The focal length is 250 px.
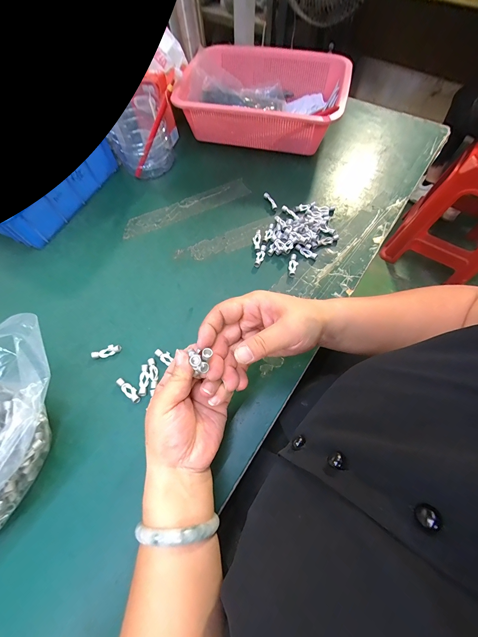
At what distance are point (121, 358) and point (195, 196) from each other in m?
0.306

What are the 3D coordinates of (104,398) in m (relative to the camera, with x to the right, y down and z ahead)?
(-0.165, 0.098, 0.309)

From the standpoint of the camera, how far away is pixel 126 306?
0.362 metres

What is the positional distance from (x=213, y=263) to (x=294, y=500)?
31.3cm

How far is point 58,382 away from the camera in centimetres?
31.8

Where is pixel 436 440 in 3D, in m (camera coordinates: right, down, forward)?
(0.111, 0.069, 0.143)

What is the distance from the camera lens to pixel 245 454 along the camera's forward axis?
0.278 metres

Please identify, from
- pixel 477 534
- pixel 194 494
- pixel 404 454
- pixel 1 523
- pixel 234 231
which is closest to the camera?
pixel 477 534

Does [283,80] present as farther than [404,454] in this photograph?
Yes

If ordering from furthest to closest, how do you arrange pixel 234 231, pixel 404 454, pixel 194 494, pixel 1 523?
pixel 234 231, pixel 1 523, pixel 194 494, pixel 404 454

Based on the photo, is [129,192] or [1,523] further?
[129,192]

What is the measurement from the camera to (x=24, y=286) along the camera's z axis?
380 mm

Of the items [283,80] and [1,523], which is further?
[283,80]

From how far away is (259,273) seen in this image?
377mm

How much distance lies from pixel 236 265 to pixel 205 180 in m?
0.199

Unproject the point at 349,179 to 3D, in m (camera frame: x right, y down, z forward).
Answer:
(0.197, -0.248, 0.452)

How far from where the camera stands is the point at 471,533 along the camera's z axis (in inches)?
4.37

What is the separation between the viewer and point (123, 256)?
1.313ft

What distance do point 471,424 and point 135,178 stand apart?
0.564 meters

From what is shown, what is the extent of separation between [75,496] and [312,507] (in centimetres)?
25.7

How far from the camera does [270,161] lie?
47.3cm

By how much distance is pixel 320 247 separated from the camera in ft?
1.286

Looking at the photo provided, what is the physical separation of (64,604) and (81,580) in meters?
0.019
